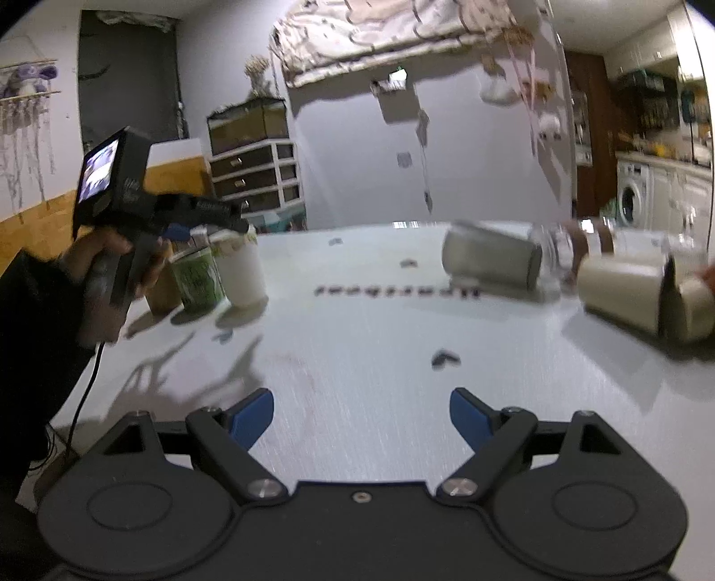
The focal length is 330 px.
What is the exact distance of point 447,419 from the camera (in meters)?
0.214

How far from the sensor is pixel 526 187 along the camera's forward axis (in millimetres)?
1090

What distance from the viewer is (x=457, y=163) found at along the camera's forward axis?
1.138 meters

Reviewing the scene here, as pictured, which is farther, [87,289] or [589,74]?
[589,74]

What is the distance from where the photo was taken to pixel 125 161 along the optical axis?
20.3 cm

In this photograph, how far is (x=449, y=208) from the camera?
1.230m

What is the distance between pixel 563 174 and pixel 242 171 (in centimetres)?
124.5

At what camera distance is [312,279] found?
1.621 feet

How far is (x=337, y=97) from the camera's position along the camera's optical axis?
44.90 inches

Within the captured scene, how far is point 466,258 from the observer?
0.383 m

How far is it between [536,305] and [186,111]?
1.828 m

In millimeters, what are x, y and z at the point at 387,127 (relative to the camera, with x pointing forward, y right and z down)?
(1151, 87, -713)

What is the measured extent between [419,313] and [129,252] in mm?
295

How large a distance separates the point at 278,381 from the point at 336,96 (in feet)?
4.155

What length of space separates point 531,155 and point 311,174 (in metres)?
0.905

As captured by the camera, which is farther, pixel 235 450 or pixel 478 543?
pixel 235 450

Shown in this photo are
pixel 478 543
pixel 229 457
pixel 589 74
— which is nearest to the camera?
pixel 478 543

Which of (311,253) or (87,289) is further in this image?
(311,253)

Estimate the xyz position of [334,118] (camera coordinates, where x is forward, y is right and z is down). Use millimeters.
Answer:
(1190, -123, -784)

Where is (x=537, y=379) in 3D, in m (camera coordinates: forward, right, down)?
(0.231, 0.134, 0.053)

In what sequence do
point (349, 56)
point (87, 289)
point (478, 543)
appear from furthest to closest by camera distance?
1. point (349, 56)
2. point (87, 289)
3. point (478, 543)

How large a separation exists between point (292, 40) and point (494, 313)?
1387mm

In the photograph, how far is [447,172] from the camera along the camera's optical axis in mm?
1167
